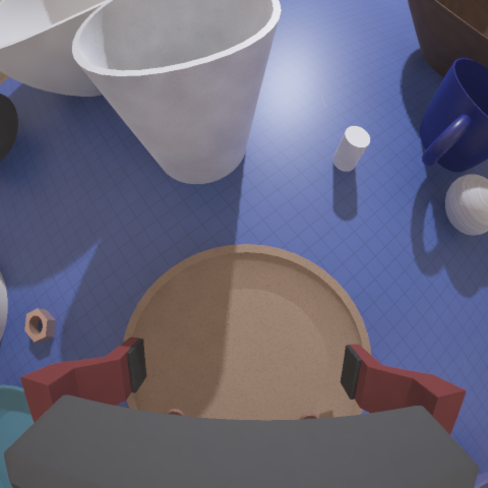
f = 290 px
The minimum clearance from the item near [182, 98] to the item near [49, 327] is 12.2 cm.
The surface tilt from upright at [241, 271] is 72°.
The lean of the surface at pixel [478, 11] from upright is 29°.
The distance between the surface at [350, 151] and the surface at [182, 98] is 11.3 cm.
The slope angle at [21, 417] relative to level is 0°.
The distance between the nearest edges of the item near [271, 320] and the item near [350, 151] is 7.1 cm.
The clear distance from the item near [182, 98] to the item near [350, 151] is 5.6 cm.
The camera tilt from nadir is 16°.
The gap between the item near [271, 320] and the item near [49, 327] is 5.6 cm.
